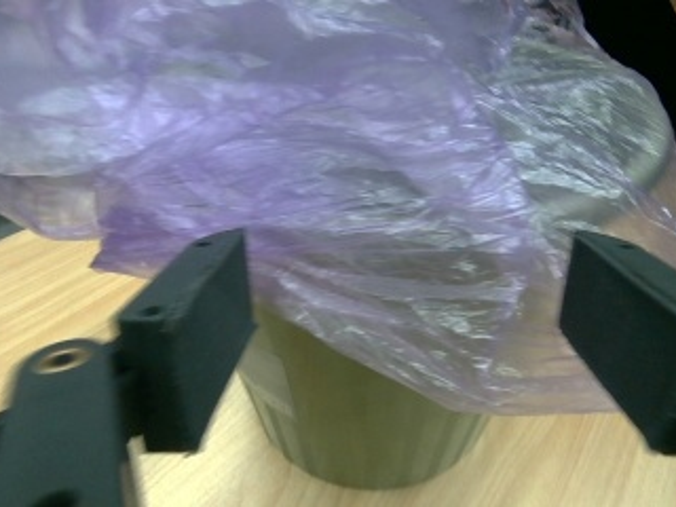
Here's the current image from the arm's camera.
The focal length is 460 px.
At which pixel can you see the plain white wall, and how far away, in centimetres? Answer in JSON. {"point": null, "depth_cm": null}
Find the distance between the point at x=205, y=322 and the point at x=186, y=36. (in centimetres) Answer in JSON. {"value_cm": 11.9}
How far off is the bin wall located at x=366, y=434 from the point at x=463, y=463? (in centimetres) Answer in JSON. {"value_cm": 9.3}
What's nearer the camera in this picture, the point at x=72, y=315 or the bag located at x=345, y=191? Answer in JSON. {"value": "bag located at x=345, y=191"}
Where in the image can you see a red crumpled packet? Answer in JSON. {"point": null}
